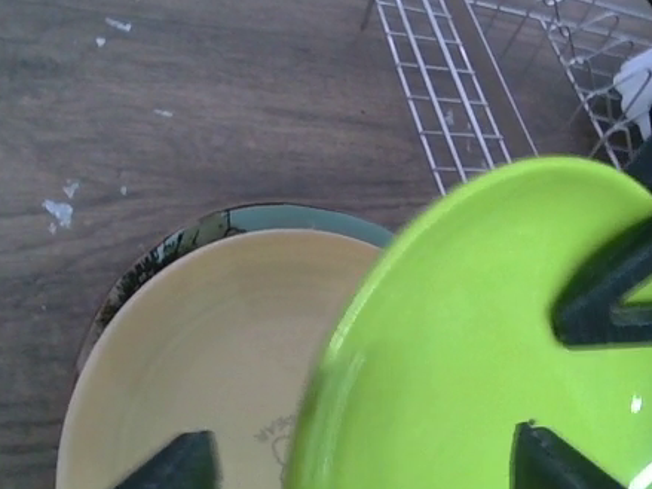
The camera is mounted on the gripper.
Between the spot at pixel (77, 40) and the spot at pixel (550, 225), how far is it? Measure in inches.
11.8 inches
5 inches — is the spot at pixel (244, 416) closer than that to the camera?
no
please estimate depth for the spot at pixel (550, 225)
Measure in inches.
6.1 inches
